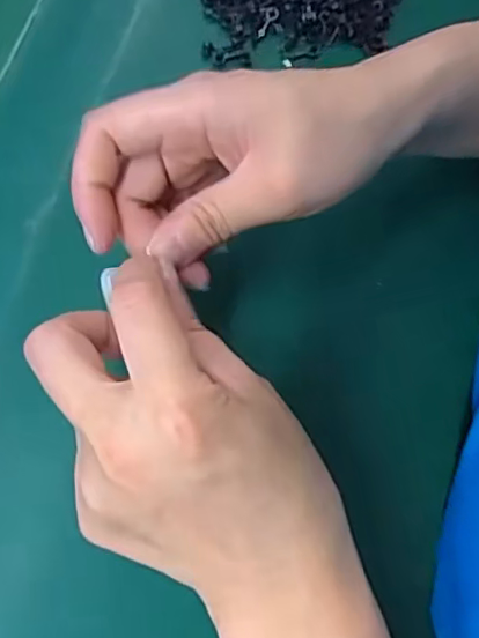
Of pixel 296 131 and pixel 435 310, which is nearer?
pixel 296 131

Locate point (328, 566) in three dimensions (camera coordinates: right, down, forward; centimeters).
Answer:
(2.6, 7.4, 20.5)

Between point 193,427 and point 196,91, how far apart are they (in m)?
0.115

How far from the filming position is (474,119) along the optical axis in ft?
0.921

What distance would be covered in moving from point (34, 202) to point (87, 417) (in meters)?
0.159

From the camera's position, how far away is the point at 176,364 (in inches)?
7.46

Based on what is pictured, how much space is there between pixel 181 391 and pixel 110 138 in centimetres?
9.7

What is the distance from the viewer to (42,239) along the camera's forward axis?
31.2 centimetres

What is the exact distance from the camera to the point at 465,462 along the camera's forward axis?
0.827ft

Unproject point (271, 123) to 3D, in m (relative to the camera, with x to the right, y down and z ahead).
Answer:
(0.010, -0.066, 0.226)

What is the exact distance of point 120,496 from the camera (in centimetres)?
19.2

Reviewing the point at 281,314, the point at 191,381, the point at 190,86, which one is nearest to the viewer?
the point at 191,381

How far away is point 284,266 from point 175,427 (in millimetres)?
152

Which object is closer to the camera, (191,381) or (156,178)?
(191,381)

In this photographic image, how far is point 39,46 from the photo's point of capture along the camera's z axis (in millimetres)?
338

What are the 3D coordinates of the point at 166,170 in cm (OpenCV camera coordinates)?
(-2.8, -5.6, 24.7)

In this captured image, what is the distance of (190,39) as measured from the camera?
34.9cm

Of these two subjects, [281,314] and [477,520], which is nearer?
[477,520]

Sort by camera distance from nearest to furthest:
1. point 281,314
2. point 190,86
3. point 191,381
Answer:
point 191,381 → point 190,86 → point 281,314

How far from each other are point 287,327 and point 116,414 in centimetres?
14.5

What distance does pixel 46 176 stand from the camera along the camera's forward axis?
0.321 m

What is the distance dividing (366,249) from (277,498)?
16.9 centimetres

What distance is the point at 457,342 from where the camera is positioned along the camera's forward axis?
33.2 cm
